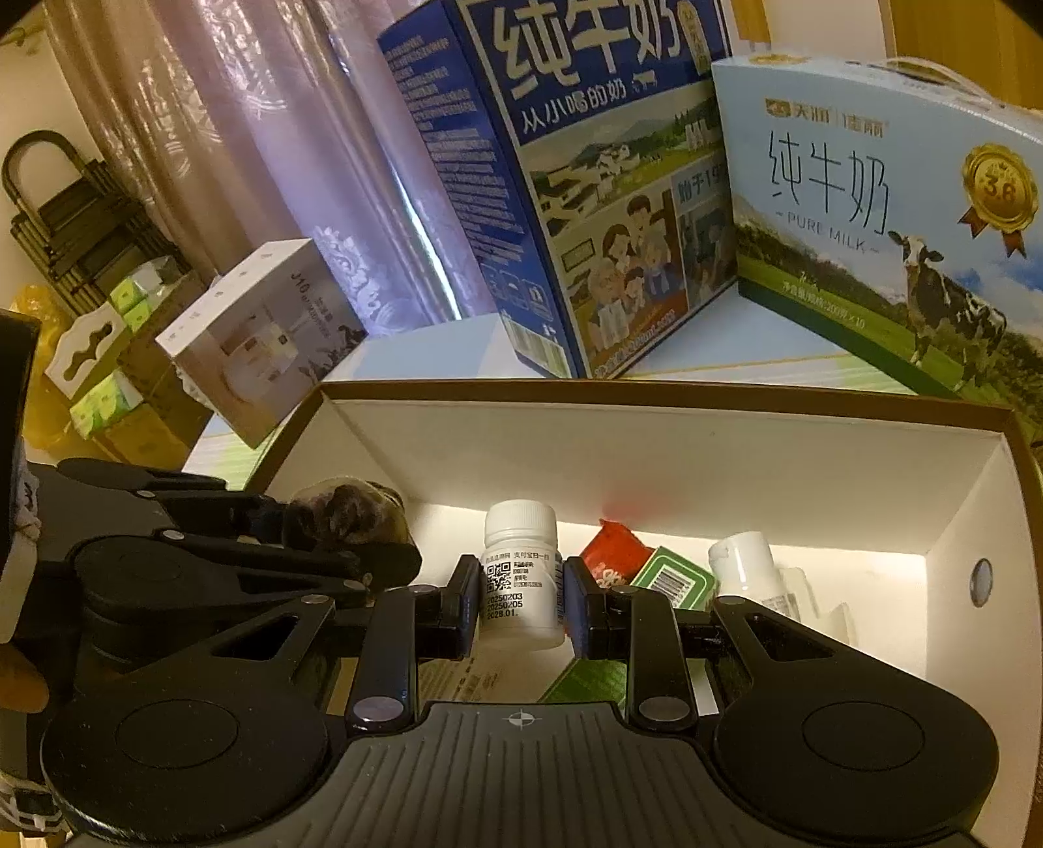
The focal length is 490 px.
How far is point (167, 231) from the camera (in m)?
1.312
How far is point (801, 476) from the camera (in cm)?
18.5
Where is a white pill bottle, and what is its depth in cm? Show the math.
Location: (519, 560)
Endpoints: (522, 499), (522, 650)
Span in pixels = 650 - 499 = 151 px
Physical span: about 4.3 cm
Depth = focal length * physical span / span in pixels = 490 * 4.3 / 151 = 14.0 cm
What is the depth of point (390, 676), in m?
0.065
